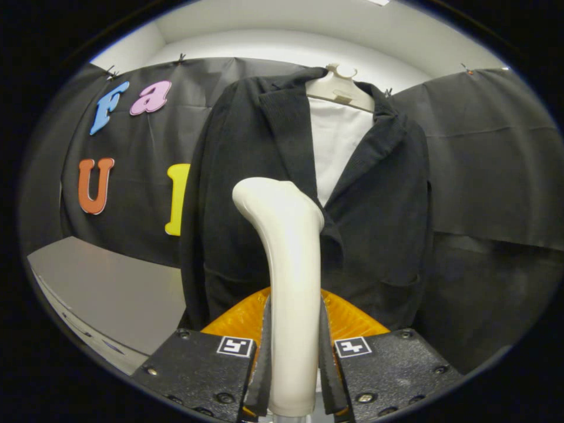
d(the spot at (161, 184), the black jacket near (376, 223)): 74 centimetres
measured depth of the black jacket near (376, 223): 24 centimetres
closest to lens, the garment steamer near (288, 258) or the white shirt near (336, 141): the garment steamer
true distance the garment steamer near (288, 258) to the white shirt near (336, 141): 21 centimetres
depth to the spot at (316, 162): 24 centimetres
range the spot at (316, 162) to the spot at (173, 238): 69 centimetres
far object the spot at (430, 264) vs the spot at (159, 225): the spot at (159, 225)
